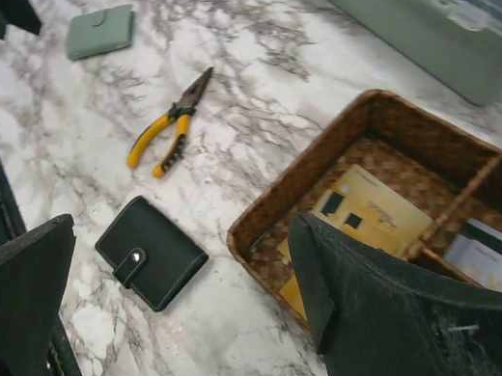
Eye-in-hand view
the yellow-handled pliers distance from fingertips	32.1 cm
the black card holder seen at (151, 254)/the wicker basket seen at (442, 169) closer to jaws	the black card holder
